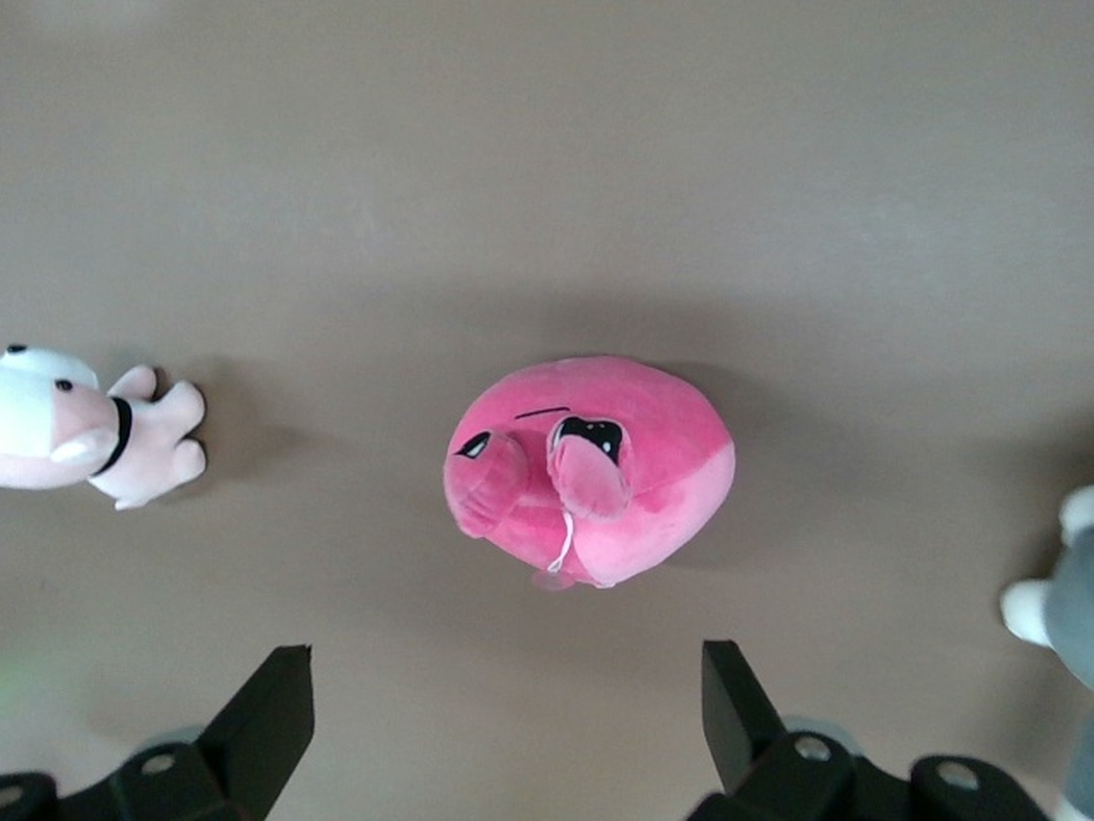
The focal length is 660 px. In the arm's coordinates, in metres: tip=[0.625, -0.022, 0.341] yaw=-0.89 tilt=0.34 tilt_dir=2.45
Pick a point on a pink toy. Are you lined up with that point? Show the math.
Pink toy: pixel (590, 462)
Going straight down, the gripper lands at: (655, 455)
Error right in the image ≈ -0.022 m
Error up in the image ≈ 0.008 m
Image right, in the arm's axes = (cos(yaw), sin(yaw)) = (cos(-0.89), sin(-0.89)) = (0.629, -0.777)
Image up, in the arm's axes = (-sin(yaw), cos(yaw)) = (0.777, 0.629)
Move = error right * image right + error up * image up = -0.022 * (0.629, -0.777) + 0.008 * (0.777, 0.629) = (-0.008, 0.022) m
Goal = tip + move = (0.625, -0.022) + (-0.008, 0.022) = (0.617, 0.000) m
Length of the move = sqrt((-0.008)^2 + 0.022^2) = 0.023 m
Lined up (within 0.02 m)? 0.023 >= 0.02, so no
